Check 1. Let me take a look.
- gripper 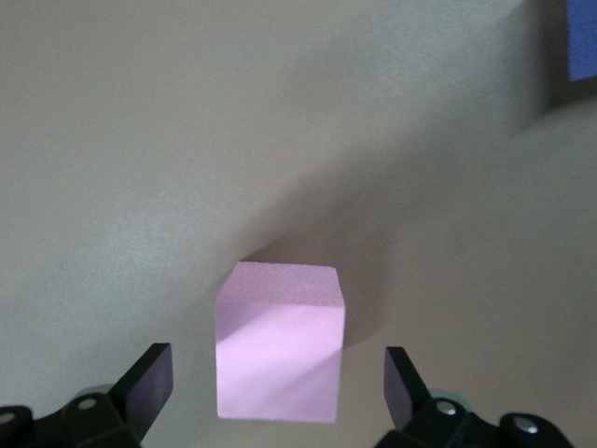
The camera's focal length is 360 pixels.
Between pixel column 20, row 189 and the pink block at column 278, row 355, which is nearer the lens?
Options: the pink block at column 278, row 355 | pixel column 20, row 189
the pink block at column 278, row 355
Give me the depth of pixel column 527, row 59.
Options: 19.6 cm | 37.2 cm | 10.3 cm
19.6 cm
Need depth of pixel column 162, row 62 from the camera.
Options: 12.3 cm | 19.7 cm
19.7 cm
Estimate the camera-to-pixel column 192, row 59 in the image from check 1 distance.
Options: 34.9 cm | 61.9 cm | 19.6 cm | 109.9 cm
19.6 cm
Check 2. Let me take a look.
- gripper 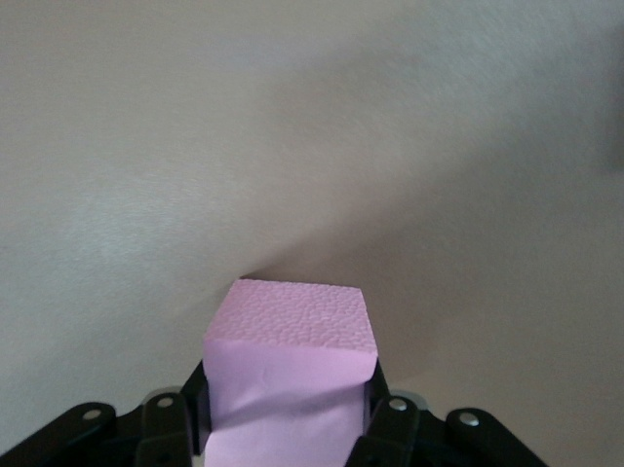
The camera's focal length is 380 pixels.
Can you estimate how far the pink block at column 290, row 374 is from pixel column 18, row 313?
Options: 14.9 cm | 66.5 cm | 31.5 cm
14.9 cm
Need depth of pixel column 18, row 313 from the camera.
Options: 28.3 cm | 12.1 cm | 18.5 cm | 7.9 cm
18.5 cm
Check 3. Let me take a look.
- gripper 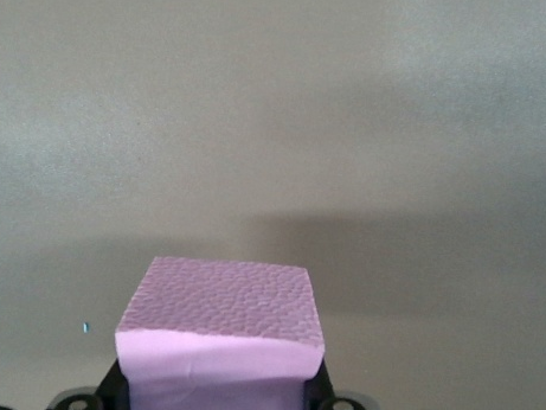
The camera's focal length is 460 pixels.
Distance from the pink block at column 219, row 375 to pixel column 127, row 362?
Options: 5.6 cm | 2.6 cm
2.6 cm
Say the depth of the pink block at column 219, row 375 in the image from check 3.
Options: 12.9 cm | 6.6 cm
12.9 cm
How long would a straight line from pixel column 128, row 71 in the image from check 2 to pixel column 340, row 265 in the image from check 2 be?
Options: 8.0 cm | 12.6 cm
12.6 cm
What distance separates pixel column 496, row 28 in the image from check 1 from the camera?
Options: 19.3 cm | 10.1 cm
19.3 cm
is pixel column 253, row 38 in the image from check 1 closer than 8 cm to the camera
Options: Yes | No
No
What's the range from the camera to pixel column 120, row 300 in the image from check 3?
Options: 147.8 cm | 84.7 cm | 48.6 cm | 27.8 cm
27.8 cm
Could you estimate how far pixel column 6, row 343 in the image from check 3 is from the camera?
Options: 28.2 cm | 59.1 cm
28.2 cm
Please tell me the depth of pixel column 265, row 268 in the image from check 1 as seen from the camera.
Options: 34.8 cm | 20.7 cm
20.7 cm
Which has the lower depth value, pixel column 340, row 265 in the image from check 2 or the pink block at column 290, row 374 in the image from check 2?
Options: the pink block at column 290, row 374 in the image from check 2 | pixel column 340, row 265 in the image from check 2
the pink block at column 290, row 374 in the image from check 2
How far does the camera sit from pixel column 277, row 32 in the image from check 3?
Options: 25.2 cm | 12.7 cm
25.2 cm
